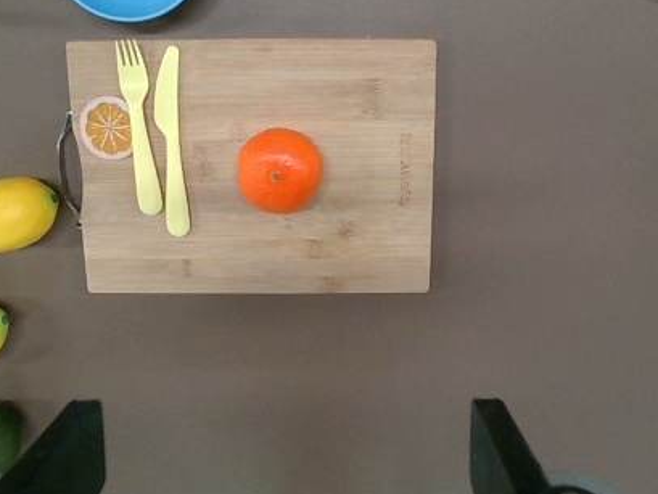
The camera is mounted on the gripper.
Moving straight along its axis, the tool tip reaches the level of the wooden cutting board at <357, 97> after 41 cm.
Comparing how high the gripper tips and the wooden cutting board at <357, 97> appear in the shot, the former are lower.
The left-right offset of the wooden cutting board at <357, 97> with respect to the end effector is 4 cm to the right.
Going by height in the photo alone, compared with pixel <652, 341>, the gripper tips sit lower.
